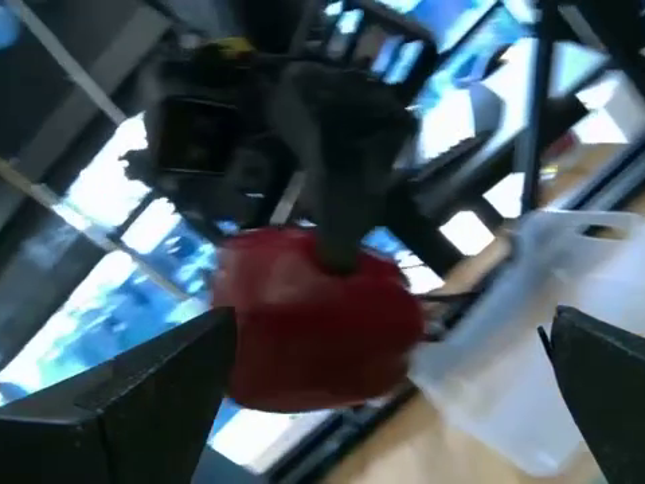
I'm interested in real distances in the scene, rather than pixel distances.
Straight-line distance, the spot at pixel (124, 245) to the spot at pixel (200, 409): 3.31 m.
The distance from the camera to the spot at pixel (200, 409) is 0.09 m.
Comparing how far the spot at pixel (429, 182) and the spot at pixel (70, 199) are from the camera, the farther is the spot at pixel (70, 199).
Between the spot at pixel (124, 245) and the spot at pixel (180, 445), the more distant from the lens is the spot at pixel (124, 245).
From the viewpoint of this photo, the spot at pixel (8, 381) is 3.33 m away.
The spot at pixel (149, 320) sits 3.30 m from the camera.
